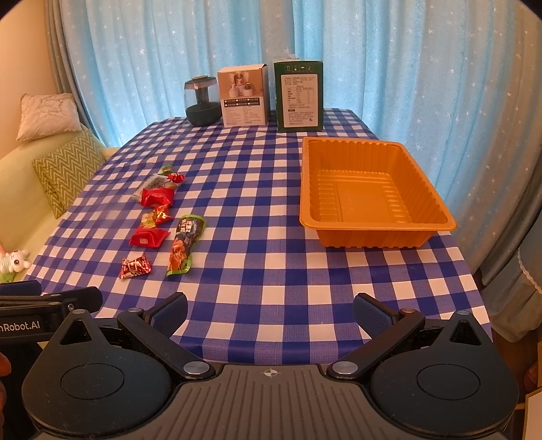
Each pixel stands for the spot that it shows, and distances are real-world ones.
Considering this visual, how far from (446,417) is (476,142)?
1.204m

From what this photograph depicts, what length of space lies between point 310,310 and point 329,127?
580 millimetres

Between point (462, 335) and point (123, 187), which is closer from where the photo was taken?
point (462, 335)

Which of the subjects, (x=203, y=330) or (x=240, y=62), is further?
(x=240, y=62)

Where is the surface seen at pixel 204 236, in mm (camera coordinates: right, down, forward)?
(-102, 4, 391)

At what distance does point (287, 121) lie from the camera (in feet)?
2.123

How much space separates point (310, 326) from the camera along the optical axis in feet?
0.886

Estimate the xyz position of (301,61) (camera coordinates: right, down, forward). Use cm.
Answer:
(8.0, -43.6, 53.0)

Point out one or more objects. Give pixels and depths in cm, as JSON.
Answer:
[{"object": "white box", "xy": [244, 96], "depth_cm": 67.6}, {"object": "green box", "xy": [300, 95], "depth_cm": 59.5}, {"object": "small red candy", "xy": [136, 266], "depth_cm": 33.4}, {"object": "red packet", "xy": [149, 236], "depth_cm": 37.2}, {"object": "dark jar", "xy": [202, 102], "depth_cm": 75.2}, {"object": "empty orange tray", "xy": [437, 213], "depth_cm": 31.1}]

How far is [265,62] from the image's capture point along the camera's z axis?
77.2cm

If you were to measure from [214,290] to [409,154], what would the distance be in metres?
0.426

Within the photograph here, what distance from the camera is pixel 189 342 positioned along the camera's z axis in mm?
251

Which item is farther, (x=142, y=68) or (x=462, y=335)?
(x=142, y=68)

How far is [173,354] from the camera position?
6.1 cm

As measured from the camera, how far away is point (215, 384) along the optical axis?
0.167 feet

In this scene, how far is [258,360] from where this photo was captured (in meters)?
0.238

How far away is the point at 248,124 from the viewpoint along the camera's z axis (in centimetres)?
73.4

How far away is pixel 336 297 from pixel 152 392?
0.908 ft
